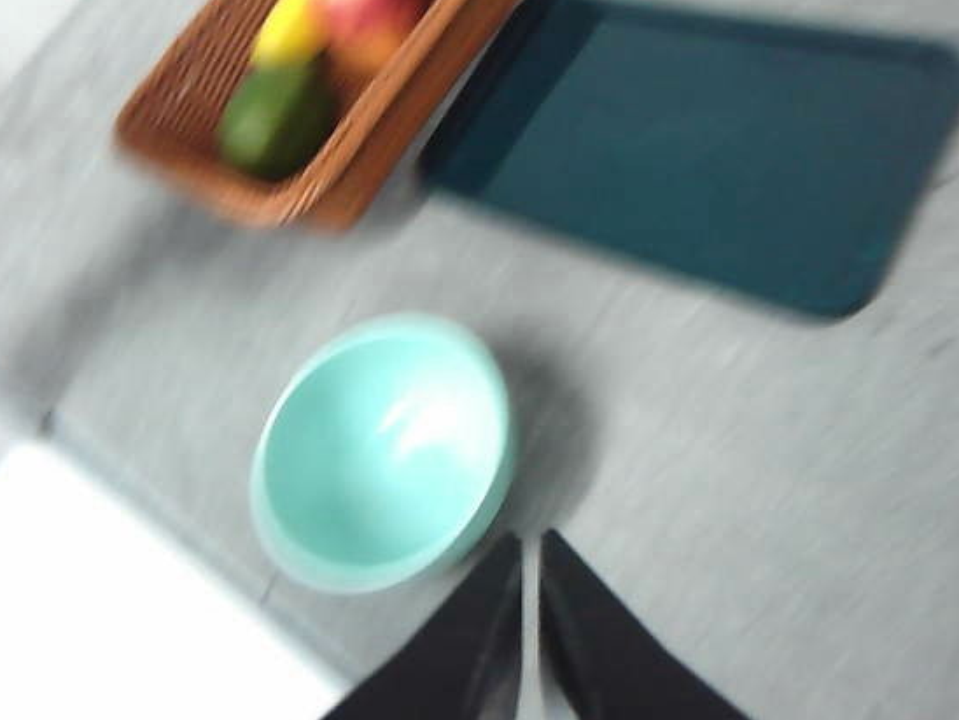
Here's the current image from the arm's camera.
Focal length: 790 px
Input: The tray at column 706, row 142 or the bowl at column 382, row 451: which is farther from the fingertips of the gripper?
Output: The tray.
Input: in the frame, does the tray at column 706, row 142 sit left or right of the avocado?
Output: Right.
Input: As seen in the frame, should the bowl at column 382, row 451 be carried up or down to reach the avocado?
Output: Up.
